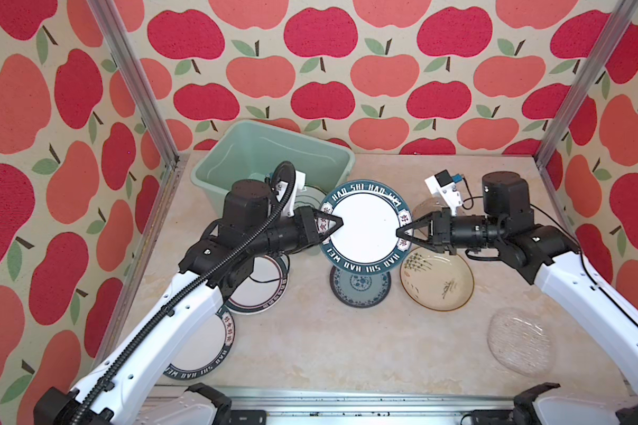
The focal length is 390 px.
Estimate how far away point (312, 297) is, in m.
0.938
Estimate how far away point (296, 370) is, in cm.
83.2
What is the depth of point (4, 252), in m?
0.645
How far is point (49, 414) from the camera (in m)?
0.391
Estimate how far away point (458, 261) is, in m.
0.966
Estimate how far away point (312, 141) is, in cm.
101.0
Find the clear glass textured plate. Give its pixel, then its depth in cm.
(523, 342), 87.0 cm
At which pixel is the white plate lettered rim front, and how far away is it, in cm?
(213, 344), 84.6 cm
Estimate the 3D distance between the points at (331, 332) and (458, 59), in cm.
76.9
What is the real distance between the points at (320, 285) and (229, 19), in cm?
69.1
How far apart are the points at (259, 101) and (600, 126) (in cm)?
92.0
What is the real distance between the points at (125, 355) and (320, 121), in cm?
86.8
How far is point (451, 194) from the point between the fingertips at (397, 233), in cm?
12.1
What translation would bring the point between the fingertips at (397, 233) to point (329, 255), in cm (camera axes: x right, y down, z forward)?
-12.6, 3.5, -3.6
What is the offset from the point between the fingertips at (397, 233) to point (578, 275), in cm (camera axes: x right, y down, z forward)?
20.5, 3.3, -20.8
